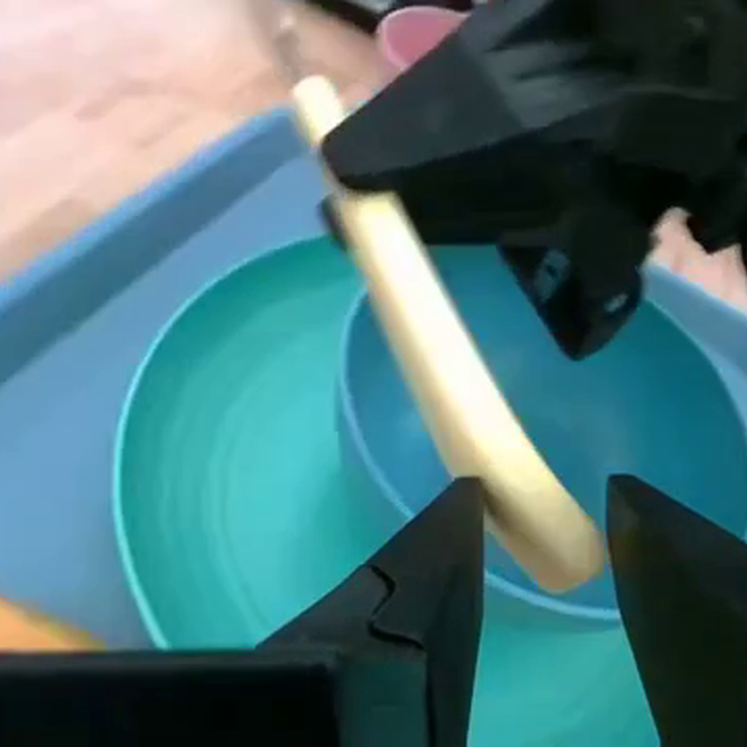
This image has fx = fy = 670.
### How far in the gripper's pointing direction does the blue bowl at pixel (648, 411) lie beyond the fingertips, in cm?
Approx. 15.4 centimeters.

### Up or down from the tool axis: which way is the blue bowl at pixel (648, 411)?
Down.

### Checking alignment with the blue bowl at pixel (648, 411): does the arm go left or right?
Right.

